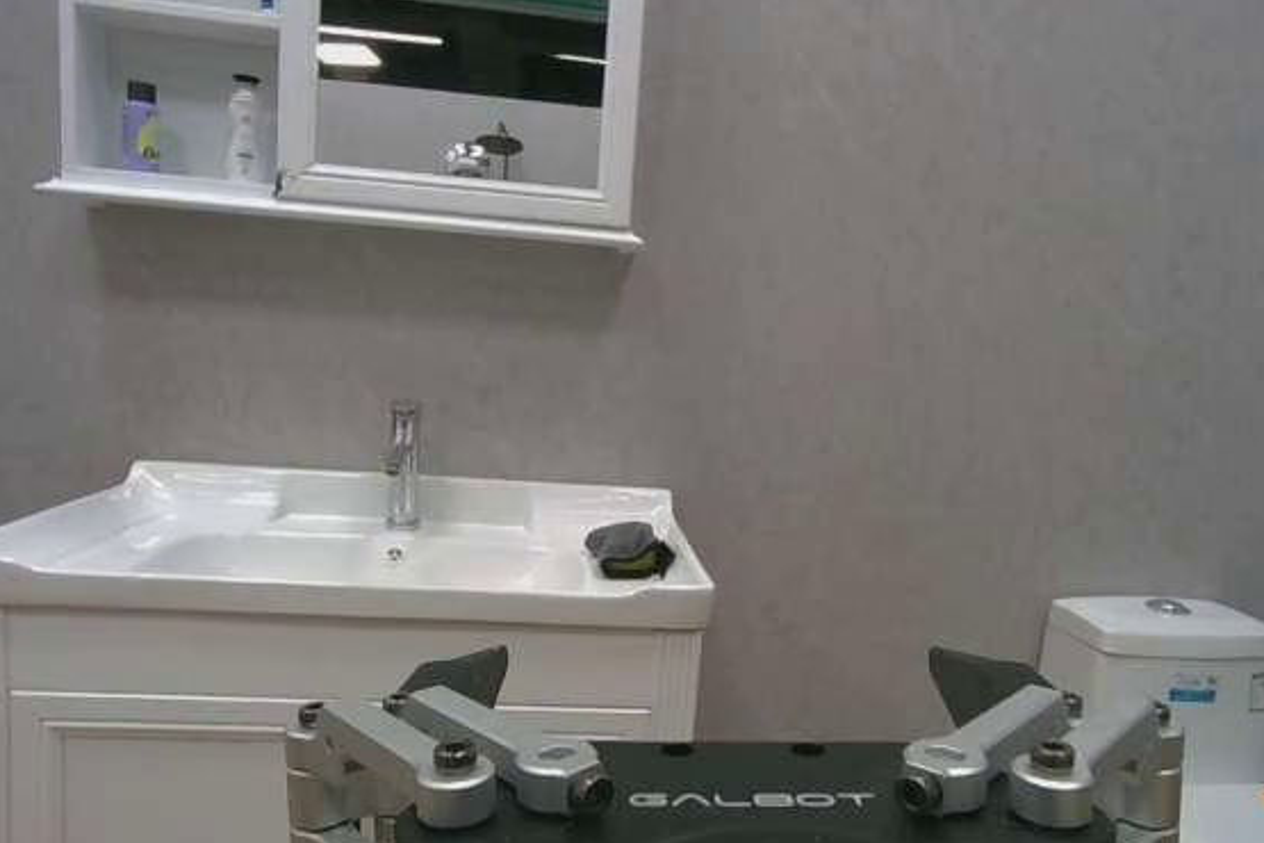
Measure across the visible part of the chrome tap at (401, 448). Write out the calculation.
Actual span ≈ 19.0 cm
Endpoints: (401, 402), (401, 529)
Span in pixels = 529 - 402 = 127 px
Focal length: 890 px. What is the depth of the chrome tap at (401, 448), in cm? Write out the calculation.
Depth = focal length × actual span / span in pixels = 890 × 19.0 / 127 = 133.1 cm
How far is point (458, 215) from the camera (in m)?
1.24
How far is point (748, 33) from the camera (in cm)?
135.7
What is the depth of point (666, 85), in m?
1.35
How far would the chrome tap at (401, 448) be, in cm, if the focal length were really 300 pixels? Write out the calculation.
Depth = focal length × actual span / span in pixels = 300 × 19.0 / 127 = 44.9 cm
